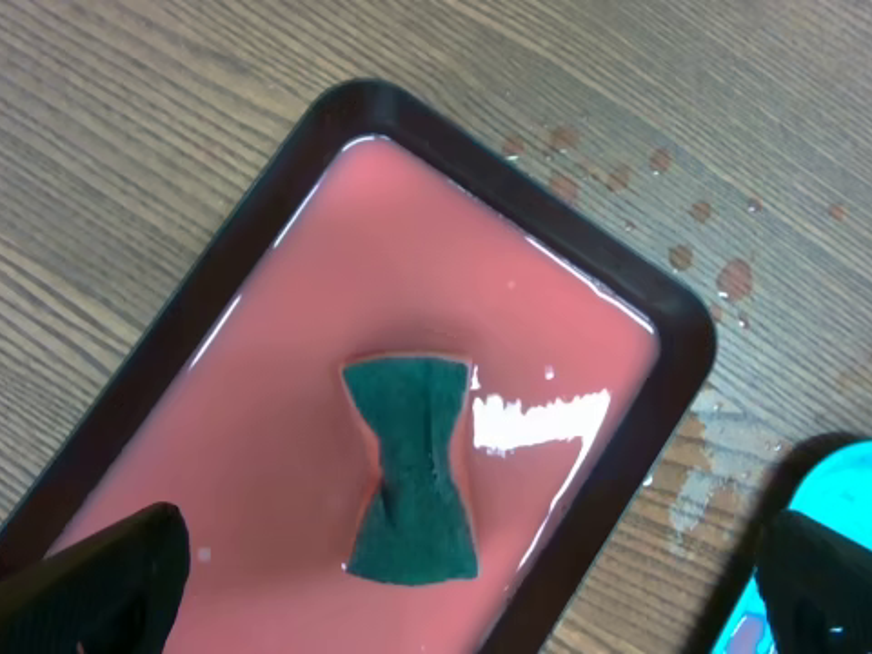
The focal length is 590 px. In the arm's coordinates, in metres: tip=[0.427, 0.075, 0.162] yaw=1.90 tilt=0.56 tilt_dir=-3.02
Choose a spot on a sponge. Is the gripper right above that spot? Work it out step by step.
Sponge: pixel (413, 467)
Where the gripper would land: (426, 448)
Error right in the picture ≈ -0.004 m
Error up in the picture ≈ -0.007 m
Picture right, in the arm's axes = (cos(yaw), sin(yaw)) = (cos(1.90), sin(1.90)) = (-0.323, 0.946)
Picture up, in the arm's axes = (-sin(yaw), cos(yaw)) = (-0.946, -0.323)
Move = error right · picture right + error up · picture up = -0.004 · (-0.323, 0.946) + (-0.007) · (-0.946, -0.323) = (0.008, -0.002) m
Goal = tip + move = (0.427, 0.075) + (0.008, -0.002) = (0.435, 0.073) m
Length of the move = √(0.008² + (-0.002)²) = 0.008 m
Lined up (within 0.02 m)? 0.008 < 0.02, so yes
